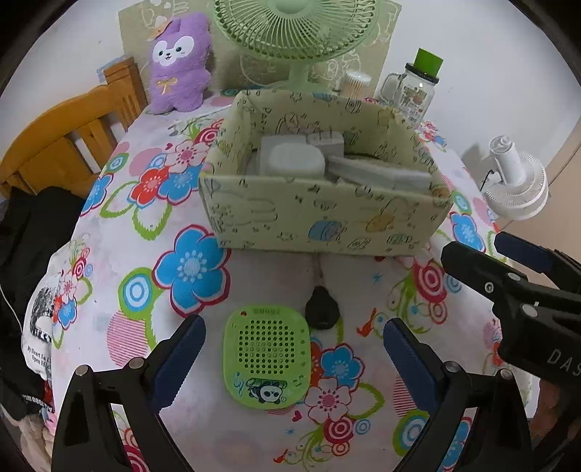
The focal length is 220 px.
please estimate depth for the spot at pixel 235,394
(in centimeters)
Answer:
15.1 centimetres
Relative to the camera, is the spot at pixel 456,223 nearer than the spot at pixel 296,114? Return a boolean.
Answer:
False
Report the point-to-point distance between the spot at pixel 235,394 and the spot at pixel 318,347. (in centimeters)
Answer:
8.3 centimetres
As seen in the photo, which lies farther from the camera: the spot at pixel 388,411 or the spot at pixel 366,255?
Answer:
The spot at pixel 366,255
I'd like the distance from the camera to the spot at pixel 350,123. (in centimeters)
Answer:
22.8 centimetres
how far between the spot at pixel 350,123 and the spot at pixel 296,114
(in centimeters)
Answer:
6.6 centimetres
From this vantage point, how far off is the spot at pixel 318,347 in centimeters?
Answer:
18.3 centimetres
